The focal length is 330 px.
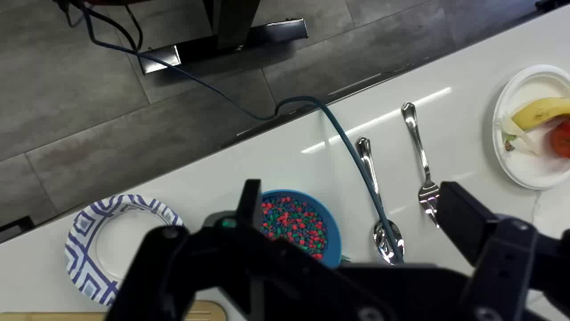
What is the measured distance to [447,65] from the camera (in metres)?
0.556

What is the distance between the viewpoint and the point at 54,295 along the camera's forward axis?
442mm

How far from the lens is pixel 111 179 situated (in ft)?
4.038

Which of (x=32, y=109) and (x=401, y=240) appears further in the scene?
(x=32, y=109)

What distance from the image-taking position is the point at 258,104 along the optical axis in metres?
1.358

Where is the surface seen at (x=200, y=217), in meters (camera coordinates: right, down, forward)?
(-0.127, 0.081, 0.480)

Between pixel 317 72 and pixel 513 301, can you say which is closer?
pixel 513 301

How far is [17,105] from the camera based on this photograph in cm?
114.7

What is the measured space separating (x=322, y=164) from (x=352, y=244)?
143mm

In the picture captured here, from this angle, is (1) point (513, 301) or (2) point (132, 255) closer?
(1) point (513, 301)

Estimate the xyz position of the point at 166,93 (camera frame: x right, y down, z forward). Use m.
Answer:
(-0.466, -0.264, 1.258)

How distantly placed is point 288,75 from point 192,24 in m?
0.425

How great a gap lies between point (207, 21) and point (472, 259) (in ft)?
4.430

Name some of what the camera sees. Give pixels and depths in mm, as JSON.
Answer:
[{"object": "fork", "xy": [421, 155], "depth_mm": 553}]

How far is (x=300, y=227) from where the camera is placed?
18.48 inches

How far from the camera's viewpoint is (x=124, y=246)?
0.455m

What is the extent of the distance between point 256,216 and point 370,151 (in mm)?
423

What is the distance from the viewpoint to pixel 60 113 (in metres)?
1.179
